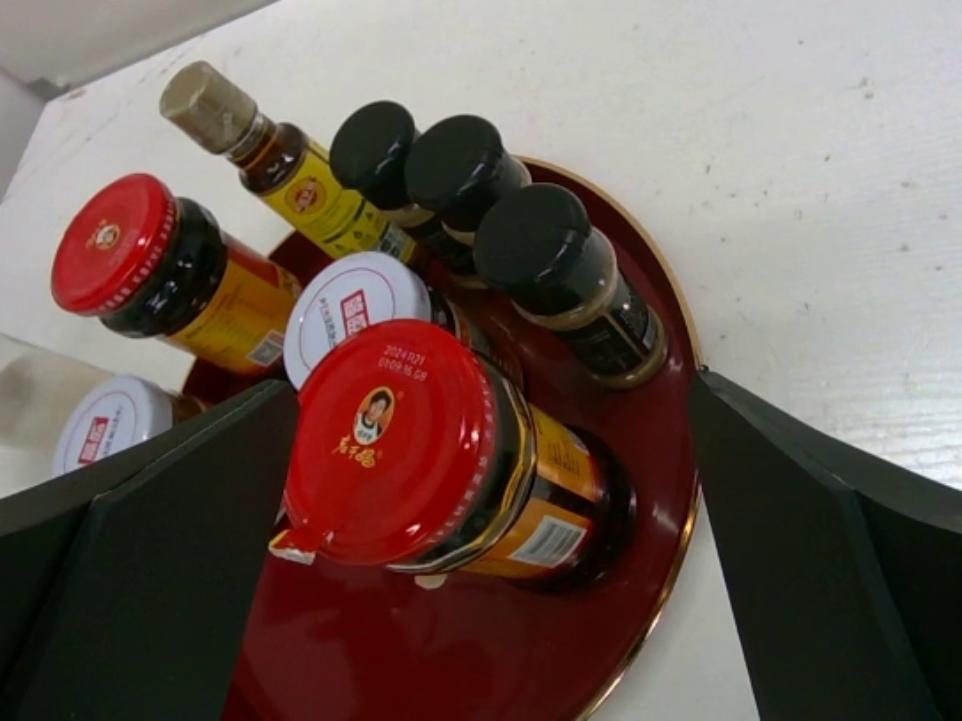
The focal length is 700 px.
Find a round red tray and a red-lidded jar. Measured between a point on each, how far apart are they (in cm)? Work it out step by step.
Round red tray: at (346, 642), depth ≈ 31.3 cm
Red-lidded jar: at (429, 472), depth ≈ 16.9 cm
Difference in the image plane ≈ 12.5 cm
Depth difference = 31.3 - 16.9 = 14.4 cm
Total distance = √(difference in the image plane² + depth difference²) = √(12.5² + 14.4²) = 19.1 cm
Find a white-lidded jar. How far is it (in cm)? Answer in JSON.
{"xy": [365, 287], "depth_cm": 26.2}
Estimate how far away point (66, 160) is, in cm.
66.3
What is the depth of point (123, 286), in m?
0.274
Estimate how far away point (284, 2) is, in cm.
59.3
